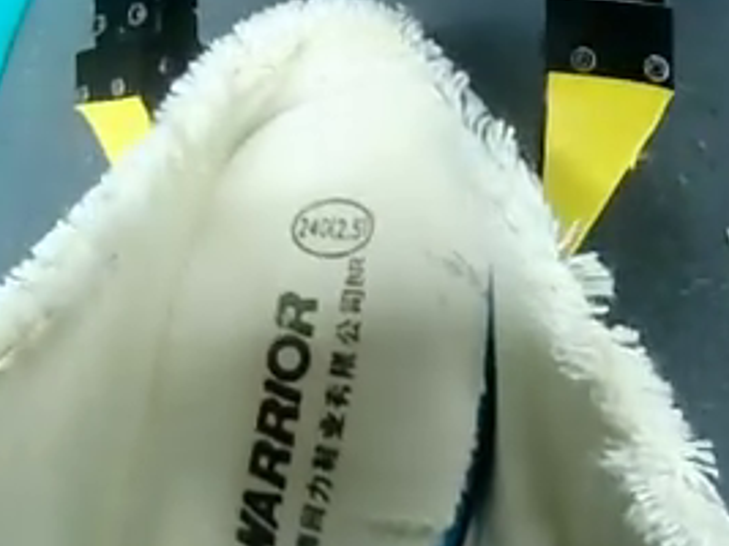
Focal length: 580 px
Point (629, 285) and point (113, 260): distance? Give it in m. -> Just about 0.100 meters.
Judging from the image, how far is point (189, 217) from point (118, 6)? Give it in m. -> Straight line: 0.054 meters.
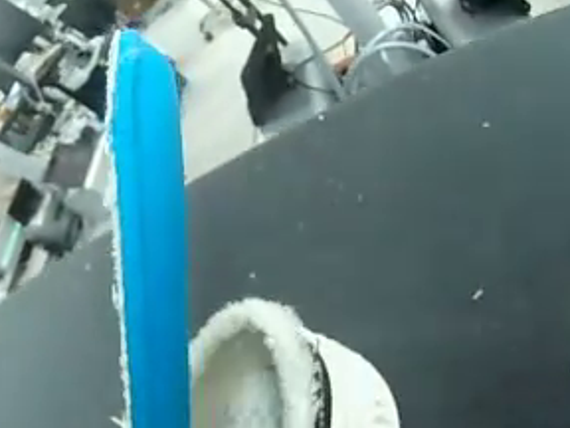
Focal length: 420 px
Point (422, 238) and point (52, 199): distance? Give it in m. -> Just about 2.246 meters.
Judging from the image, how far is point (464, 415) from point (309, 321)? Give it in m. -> Straight line: 0.079 meters.
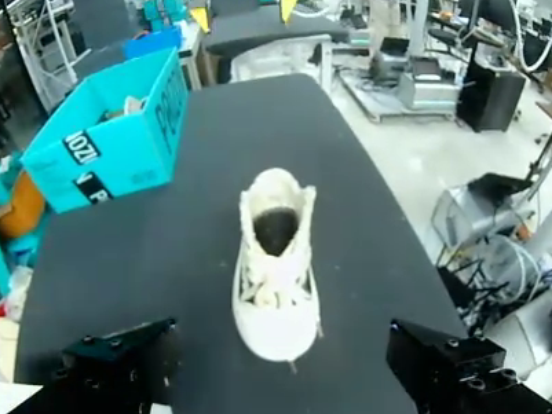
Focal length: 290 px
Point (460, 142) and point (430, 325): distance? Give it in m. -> Just about 1.915 meters.
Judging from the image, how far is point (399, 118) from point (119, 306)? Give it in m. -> Straight line: 2.095 meters.
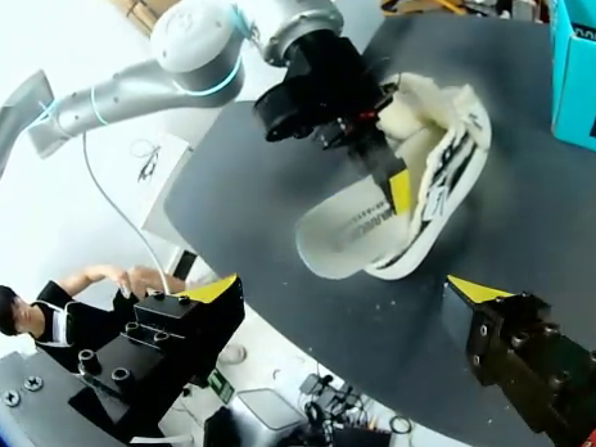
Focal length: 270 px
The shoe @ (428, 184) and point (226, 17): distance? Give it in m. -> Just about 0.275 meters.
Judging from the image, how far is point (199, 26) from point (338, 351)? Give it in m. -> Straight line: 0.393 meters.
